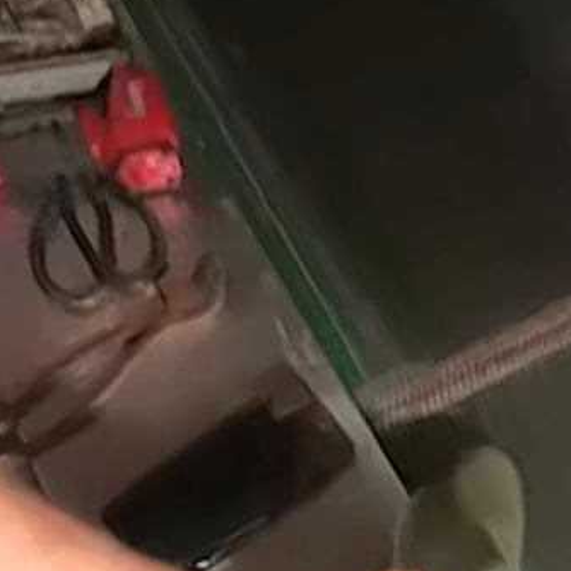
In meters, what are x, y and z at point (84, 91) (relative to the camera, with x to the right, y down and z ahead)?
(-0.173, -0.167, 0.865)

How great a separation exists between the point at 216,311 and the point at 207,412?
80 millimetres

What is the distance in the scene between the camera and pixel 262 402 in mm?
688

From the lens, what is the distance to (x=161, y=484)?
67.4 cm

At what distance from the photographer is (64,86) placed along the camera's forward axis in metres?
0.863

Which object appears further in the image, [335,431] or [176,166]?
[176,166]

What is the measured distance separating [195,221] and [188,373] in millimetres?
162

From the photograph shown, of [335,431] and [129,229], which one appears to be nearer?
[335,431]

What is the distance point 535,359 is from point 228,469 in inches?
10.15

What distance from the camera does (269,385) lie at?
0.689 metres

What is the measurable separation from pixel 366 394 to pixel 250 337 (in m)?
0.106

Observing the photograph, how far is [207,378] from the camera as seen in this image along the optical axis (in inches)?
27.62

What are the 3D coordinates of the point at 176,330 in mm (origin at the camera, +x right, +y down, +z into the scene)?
(-81, 35, 728)

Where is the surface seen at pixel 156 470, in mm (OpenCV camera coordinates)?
(-90, 131, 677)

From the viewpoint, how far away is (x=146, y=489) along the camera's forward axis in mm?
672

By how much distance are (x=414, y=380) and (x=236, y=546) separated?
19.0 centimetres

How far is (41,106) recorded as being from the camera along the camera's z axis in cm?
86.5

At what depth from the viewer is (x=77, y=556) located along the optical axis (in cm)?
44.4

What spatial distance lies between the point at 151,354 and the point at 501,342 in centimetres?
27.4

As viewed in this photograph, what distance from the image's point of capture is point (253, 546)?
0.671 metres
